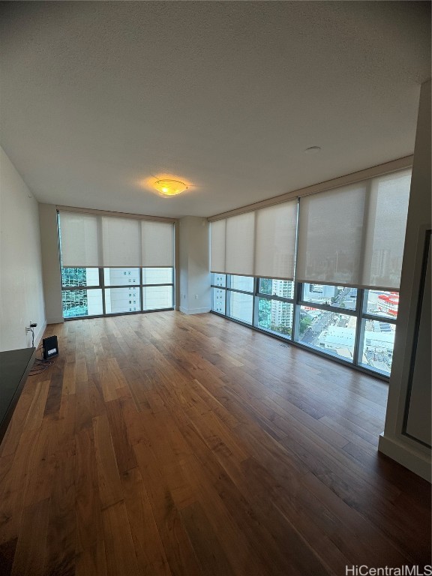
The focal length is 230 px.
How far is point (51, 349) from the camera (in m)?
3.465
